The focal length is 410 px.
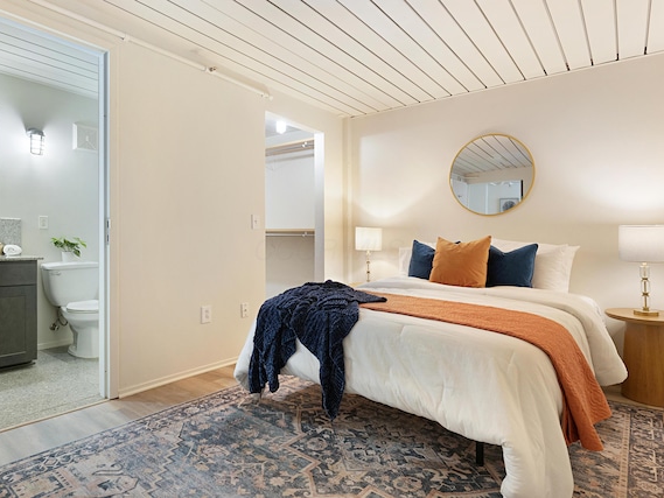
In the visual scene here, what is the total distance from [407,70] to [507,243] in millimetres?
1560

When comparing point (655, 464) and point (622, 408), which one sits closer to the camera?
point (655, 464)

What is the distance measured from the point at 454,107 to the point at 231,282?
254 cm

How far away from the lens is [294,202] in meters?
5.13

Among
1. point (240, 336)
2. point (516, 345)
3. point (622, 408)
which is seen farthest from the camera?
point (240, 336)

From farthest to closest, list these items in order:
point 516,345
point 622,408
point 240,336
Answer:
1. point 240,336
2. point 622,408
3. point 516,345

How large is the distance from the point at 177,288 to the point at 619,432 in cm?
278

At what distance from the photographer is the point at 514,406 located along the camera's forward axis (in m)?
1.52

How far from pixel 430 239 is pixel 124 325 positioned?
8.79ft

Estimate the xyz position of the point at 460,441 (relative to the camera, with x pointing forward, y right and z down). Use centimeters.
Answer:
(202, 63, 95)

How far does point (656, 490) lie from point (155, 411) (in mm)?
2410

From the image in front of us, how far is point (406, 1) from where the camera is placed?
2278 millimetres

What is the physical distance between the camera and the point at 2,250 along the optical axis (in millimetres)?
3285

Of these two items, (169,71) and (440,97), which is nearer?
(169,71)

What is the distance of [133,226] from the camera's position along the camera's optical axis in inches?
103

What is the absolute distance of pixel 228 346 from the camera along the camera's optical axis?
329 cm

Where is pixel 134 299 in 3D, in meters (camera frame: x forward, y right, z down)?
(2.63, -1.27, 0.32)

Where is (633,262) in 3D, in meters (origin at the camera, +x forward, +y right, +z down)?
(2.95, 2.15, 0.10)

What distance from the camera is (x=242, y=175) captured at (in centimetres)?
335

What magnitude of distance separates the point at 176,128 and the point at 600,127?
3.09m

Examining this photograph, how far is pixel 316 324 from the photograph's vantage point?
2103 millimetres

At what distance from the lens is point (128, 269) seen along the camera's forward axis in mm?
2596
